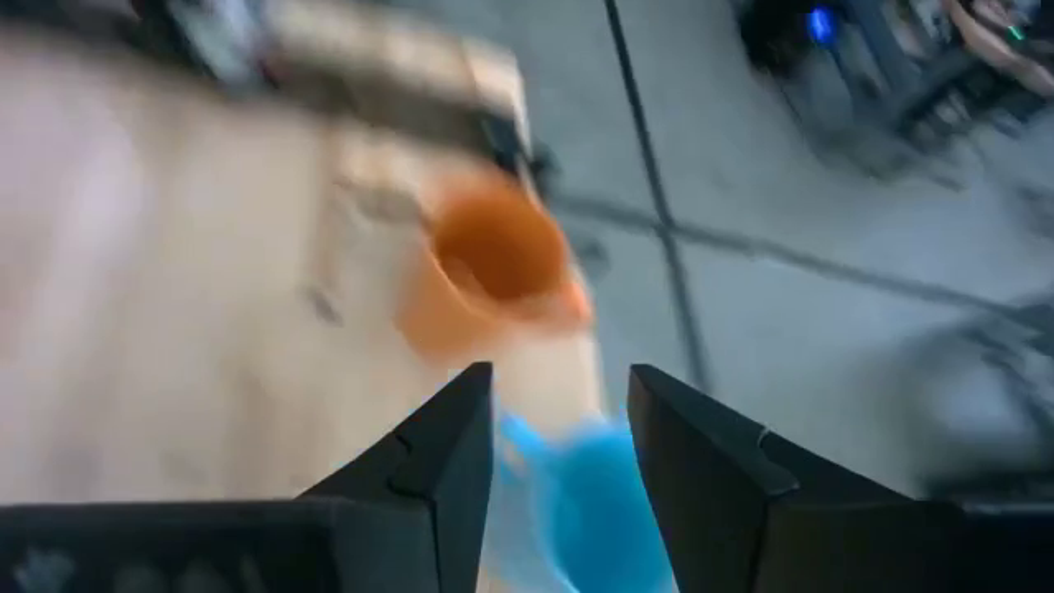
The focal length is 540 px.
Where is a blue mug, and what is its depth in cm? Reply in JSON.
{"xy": [598, 513], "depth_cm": 28.5}
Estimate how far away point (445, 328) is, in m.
0.311
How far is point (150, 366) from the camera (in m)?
0.406
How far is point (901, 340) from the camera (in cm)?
255.6
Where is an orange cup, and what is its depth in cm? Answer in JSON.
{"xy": [496, 289], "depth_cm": 34.0}
